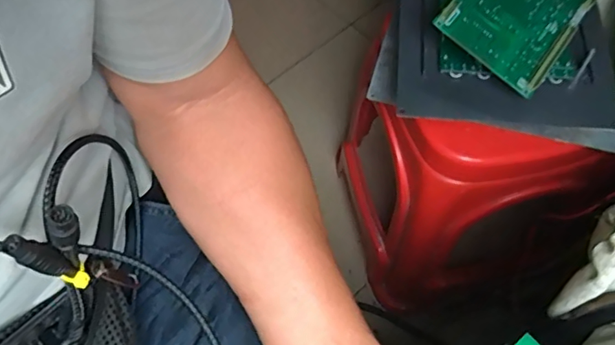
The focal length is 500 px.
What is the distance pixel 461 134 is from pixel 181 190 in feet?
1.188

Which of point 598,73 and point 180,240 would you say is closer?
point 180,240

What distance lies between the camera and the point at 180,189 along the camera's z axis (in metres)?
0.330

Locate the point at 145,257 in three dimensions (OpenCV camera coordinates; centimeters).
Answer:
(-11.9, 6.2, 38.2)

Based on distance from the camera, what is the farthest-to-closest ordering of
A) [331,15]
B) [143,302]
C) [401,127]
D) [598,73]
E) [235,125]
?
1. [331,15]
2. [401,127]
3. [598,73]
4. [143,302]
5. [235,125]

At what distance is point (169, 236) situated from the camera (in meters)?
0.387

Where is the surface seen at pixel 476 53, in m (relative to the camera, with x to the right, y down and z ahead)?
(0.165, -0.117, 0.480)

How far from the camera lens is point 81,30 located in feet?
0.700

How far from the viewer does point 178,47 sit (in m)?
0.258

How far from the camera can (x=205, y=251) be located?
1.107 ft

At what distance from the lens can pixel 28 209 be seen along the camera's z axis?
271 millimetres

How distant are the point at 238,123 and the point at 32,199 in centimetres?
11.8

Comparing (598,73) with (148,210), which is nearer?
(148,210)

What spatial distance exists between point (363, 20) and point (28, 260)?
1090mm

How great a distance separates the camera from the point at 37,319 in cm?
27.5

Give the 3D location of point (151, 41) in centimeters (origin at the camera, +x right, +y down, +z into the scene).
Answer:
(-7.5, -6.3, 24.4)

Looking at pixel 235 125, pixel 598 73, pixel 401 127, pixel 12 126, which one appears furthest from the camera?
pixel 401 127

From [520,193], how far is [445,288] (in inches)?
10.24

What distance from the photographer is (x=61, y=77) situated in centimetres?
22.0

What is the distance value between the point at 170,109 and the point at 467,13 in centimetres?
32.2

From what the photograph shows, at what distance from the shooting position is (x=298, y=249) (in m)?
0.321

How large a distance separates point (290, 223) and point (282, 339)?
7.4 cm
